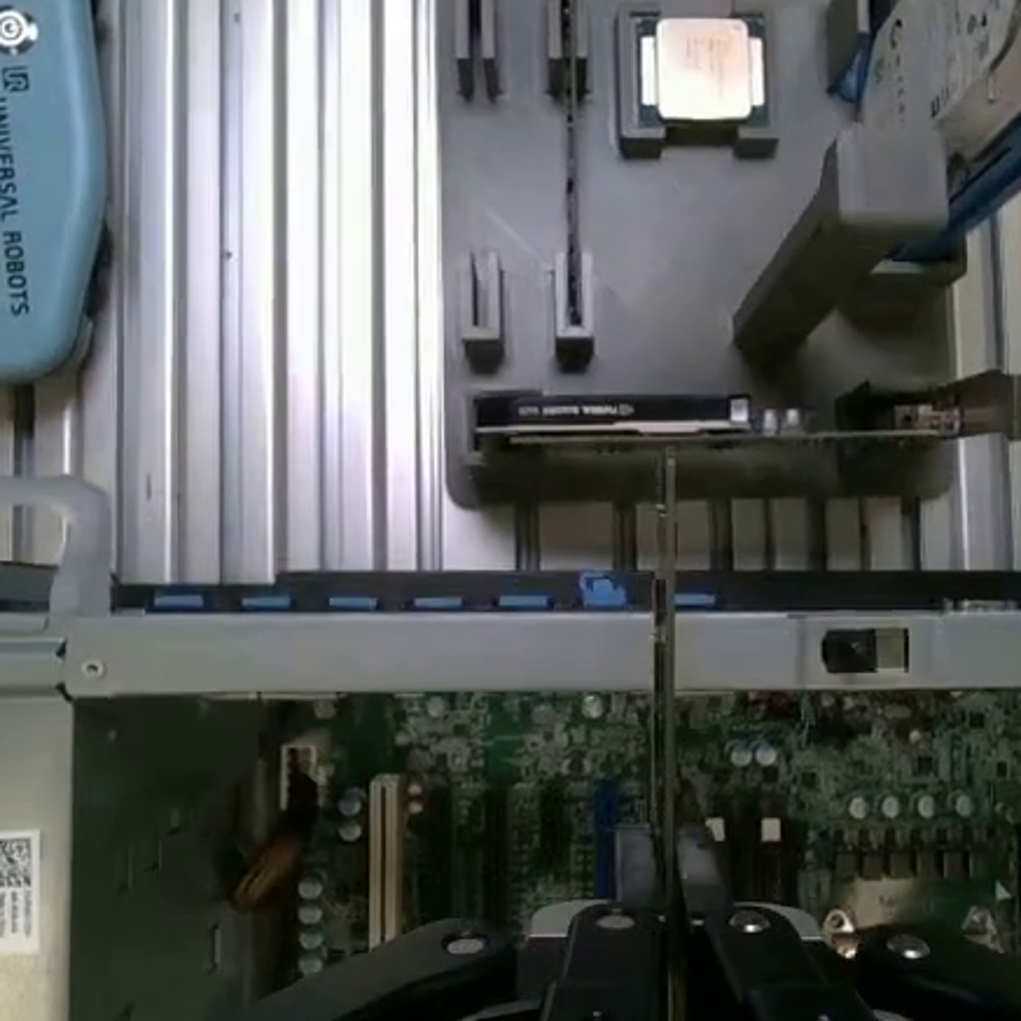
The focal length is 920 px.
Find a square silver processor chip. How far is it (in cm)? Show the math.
Pixel: (699, 64)
Endpoints: (641, 70), (762, 70)
Apparent size = 762 - 641 = 121 px
Actual size ≈ 4.9 cm
Distance from the camera = focal length · actual size / apparent size = 920 · 4.9 / 121 = 37.3 cm
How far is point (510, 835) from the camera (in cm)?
34.7
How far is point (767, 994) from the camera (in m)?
0.089
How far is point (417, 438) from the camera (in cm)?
37.2
